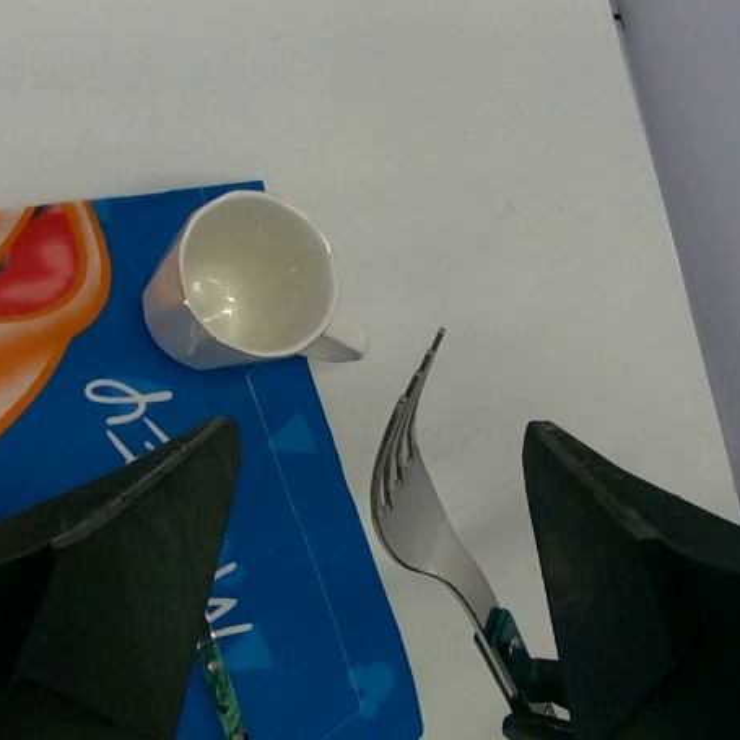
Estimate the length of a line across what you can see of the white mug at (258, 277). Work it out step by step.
Actual size: about 9.6 cm
Edge pixels: (148, 284), (335, 273)
Size in the image = sqrt((335 - 148)^2 + (284 - 273)^2) = 187 px
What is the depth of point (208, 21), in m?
0.434
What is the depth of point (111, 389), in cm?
36.4
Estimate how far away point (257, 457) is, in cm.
40.8
